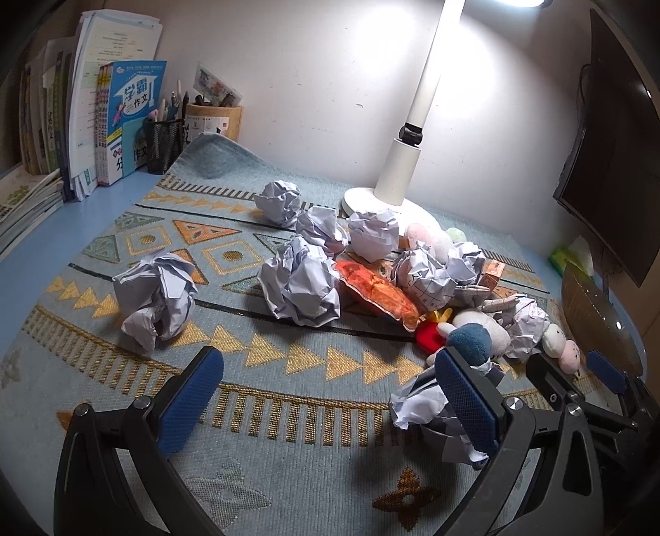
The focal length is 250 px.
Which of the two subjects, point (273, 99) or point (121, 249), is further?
point (273, 99)

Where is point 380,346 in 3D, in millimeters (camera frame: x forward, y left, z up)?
(184, -40, -54)

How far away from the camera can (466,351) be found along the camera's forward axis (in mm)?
152

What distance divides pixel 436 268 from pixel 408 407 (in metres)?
0.16

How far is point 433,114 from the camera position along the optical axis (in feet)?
1.12

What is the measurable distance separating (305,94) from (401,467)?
47.1 cm

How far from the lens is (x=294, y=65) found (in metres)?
0.30

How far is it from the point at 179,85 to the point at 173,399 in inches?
18.78

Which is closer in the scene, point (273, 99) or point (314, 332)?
point (314, 332)

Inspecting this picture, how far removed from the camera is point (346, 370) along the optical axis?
16.1 centimetres

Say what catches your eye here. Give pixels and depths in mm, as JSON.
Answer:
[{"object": "mat", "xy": [288, 453], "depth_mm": 110}]

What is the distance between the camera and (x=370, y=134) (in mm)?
376

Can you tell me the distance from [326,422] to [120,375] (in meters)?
0.13

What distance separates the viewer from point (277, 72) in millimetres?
309

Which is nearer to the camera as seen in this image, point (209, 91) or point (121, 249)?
point (121, 249)

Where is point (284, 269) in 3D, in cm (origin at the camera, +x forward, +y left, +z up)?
(16.3, 2.8, 0.3)

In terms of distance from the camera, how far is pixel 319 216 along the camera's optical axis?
22.5cm

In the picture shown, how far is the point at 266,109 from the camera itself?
0.35 metres
